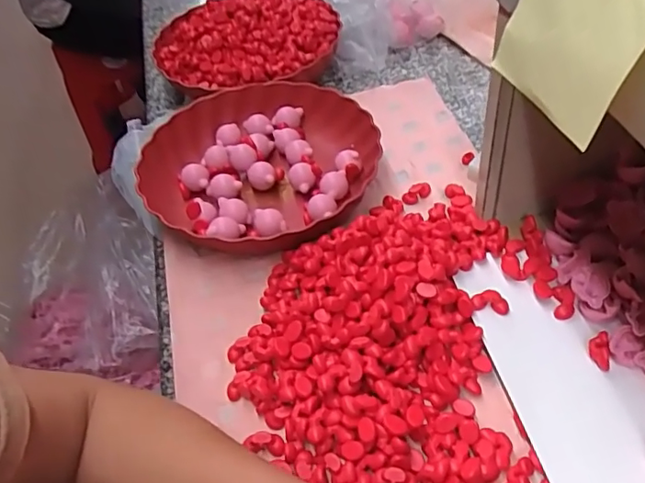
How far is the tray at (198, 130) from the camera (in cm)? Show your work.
Edge pixels: (136, 165), (378, 165)
True span ≈ 25.6 cm
Span in the image = 378 - 136 = 242 px
Focal length ≈ 530 px
Distance from the camera = focal length * true span / span in the image = 530 * 25.6 / 242 = 56.1 cm
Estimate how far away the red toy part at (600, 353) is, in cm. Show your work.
Edge pixels: (600, 331), (606, 371)
True span ≈ 3.1 cm
Span in the image = sqrt((606 - 600)^2 + (371 - 331)^2) = 40 px
Distance from the camera = focal length * true span / span in the image = 530 * 3.1 / 40 = 41.1 cm
